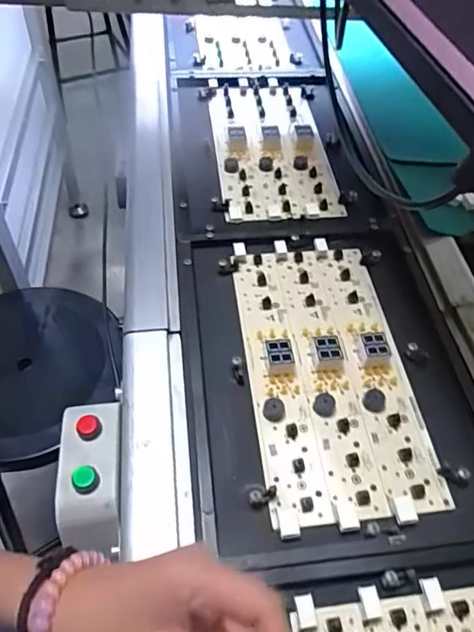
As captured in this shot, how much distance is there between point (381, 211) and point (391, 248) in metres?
0.059

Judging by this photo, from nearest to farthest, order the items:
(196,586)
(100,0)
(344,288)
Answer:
(196,586) → (344,288) → (100,0)

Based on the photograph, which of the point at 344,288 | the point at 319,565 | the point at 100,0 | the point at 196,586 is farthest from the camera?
the point at 100,0

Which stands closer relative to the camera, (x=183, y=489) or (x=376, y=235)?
(x=183, y=489)

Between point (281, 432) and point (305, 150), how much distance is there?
0.362 m

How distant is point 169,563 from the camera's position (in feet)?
0.855

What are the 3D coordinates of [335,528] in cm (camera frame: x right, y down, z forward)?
(6.8, 14.5, 34.3)

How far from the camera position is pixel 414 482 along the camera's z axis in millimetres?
366

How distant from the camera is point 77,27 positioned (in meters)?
1.924

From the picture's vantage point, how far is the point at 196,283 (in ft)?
1.546

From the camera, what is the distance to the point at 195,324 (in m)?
0.442

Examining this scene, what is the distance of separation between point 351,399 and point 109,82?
2.003m

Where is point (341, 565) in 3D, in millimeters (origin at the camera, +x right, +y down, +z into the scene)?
(67, 160, 322)

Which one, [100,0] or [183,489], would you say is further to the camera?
[100,0]

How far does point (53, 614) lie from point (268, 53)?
0.788 metres

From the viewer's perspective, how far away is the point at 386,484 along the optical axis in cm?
36.5

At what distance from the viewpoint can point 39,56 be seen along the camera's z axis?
3.934 ft

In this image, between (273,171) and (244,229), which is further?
(273,171)

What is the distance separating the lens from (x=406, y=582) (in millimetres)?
325

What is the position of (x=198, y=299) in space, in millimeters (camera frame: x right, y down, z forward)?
(-36, -15, 461)

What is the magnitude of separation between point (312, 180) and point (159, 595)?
17.86 inches

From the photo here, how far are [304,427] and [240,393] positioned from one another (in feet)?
0.186

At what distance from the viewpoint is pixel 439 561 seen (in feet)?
1.069
